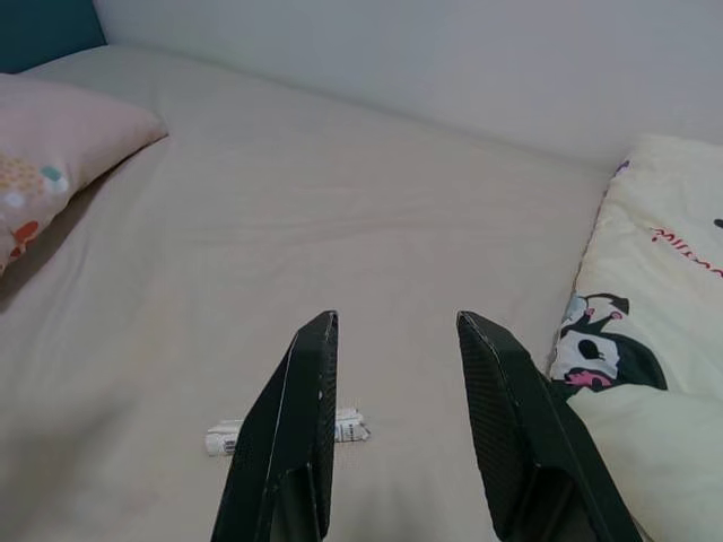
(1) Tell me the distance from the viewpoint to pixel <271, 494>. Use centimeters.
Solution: About 6.3 centimeters.
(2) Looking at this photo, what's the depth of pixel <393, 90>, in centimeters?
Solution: Close to 86.4 centimeters.
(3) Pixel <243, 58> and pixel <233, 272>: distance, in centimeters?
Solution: approx 61.6 centimeters
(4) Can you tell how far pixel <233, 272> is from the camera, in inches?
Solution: Pixel <233, 272> sits about 22.5 inches away.
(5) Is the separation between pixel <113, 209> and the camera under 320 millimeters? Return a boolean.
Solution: false
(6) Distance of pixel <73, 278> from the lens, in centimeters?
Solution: That's 56.3 centimeters.
